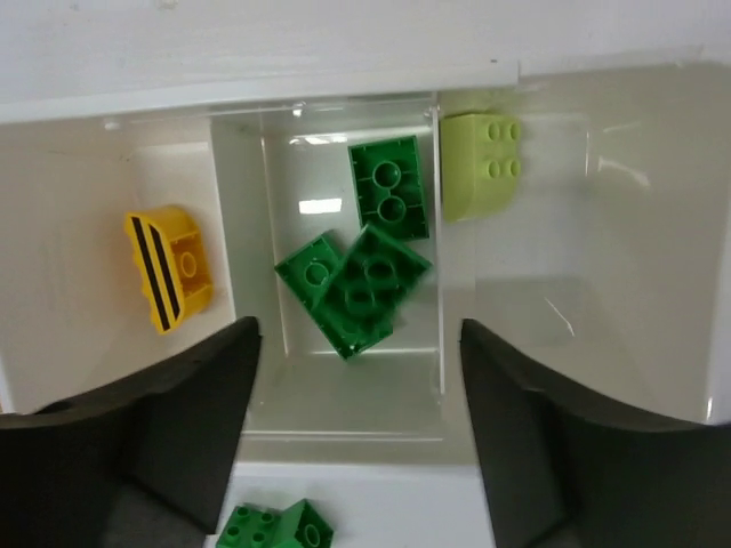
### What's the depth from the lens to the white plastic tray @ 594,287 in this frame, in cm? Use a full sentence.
From the look of it, the white plastic tray @ 594,287 is 23.5 cm from the camera.

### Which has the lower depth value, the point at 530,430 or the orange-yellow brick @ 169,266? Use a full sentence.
The point at 530,430 and the orange-yellow brick @ 169,266 differ in depth, and the closer of them is the point at 530,430.

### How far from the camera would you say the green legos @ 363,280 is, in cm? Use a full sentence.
The green legos @ 363,280 sits 21.5 cm from the camera.

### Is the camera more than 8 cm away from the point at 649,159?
Yep.

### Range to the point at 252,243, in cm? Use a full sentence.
The distance between the lens and the point at 252,243 is 21.5 cm.

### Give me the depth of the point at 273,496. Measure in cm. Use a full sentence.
The point at 273,496 is at a depth of 28.9 cm.

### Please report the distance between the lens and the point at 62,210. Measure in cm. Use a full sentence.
The distance from the camera to the point at 62,210 is 19.9 cm.

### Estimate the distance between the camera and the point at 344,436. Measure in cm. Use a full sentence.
The camera is separated from the point at 344,436 by 18.8 cm.

